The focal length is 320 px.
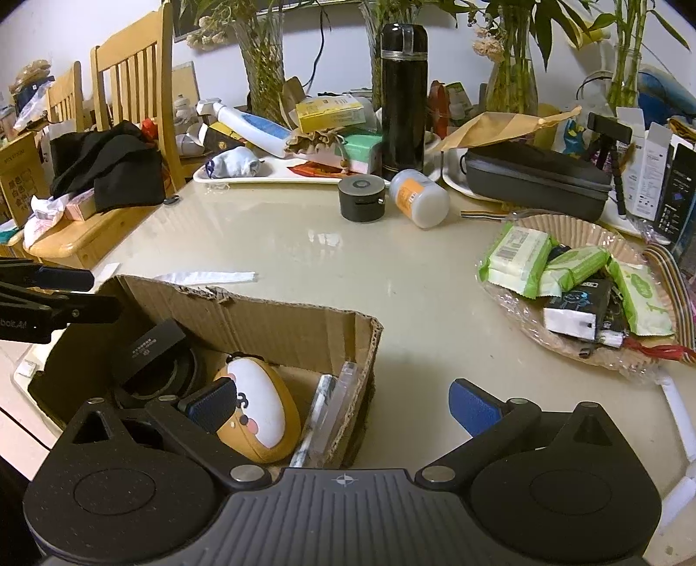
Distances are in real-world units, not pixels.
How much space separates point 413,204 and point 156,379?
30.9cm

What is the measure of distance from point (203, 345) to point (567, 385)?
11.90 inches

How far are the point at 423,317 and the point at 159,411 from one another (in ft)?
0.782

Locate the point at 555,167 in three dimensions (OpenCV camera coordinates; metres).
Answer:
(0.262, -0.167, 0.317)

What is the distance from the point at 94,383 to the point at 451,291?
0.337 meters

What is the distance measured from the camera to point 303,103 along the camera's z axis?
483 mm

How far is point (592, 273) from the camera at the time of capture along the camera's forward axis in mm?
238

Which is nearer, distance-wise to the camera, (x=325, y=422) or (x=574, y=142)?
(x=325, y=422)

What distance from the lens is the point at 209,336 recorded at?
0.242 m

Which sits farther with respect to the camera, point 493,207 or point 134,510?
point 493,207

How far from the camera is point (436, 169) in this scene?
462mm

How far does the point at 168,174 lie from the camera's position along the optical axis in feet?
2.406

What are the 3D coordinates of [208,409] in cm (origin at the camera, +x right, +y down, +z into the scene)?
(-4.4, 3.5, 9.5)

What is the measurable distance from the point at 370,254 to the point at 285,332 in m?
0.167

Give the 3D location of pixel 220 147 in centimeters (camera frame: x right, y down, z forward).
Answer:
(-24.0, -30.0, 55.2)

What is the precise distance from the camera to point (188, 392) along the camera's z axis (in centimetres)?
22.0

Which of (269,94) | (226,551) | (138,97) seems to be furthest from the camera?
(138,97)

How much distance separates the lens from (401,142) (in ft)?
1.371

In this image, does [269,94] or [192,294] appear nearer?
[192,294]

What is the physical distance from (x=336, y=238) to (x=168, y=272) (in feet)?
0.686

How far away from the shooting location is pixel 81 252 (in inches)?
20.26

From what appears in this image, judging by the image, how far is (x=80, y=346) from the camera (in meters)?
0.199

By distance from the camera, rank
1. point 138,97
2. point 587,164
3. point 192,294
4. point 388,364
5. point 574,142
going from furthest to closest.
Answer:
1. point 138,97
2. point 574,142
3. point 587,164
4. point 388,364
5. point 192,294
